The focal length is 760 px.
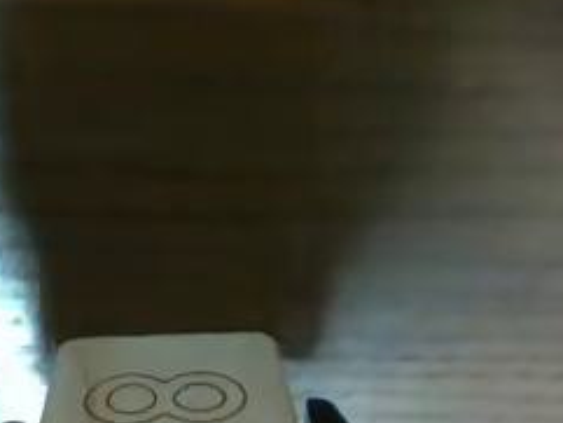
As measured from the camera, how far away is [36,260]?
96mm

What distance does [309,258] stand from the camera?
0.335 feet

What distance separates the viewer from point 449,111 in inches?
3.81

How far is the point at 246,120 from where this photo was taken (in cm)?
9.3

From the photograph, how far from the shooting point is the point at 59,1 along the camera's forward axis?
0.275 feet

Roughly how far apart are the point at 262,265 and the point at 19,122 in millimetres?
36

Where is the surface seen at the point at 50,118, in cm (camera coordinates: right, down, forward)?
(-2.8, -1.1, 8.9)

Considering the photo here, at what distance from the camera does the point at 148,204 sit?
9.6cm

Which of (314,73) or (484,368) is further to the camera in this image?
(484,368)

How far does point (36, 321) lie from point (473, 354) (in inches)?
2.39

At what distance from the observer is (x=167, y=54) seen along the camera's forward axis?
88 mm

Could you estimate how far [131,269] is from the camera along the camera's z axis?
0.324 ft

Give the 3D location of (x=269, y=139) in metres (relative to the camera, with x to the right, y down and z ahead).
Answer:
(-0.002, -0.009, 0.095)

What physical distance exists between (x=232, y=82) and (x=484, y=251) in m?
0.041

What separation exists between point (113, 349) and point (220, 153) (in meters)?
0.029

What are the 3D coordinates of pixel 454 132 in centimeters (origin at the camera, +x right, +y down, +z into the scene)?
(2.1, -1.0, 9.8)

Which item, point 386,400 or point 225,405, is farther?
point 386,400

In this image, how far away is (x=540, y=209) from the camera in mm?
104

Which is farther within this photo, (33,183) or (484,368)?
(484,368)

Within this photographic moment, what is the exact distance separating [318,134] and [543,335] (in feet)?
0.145

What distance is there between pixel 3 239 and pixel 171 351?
0.026m
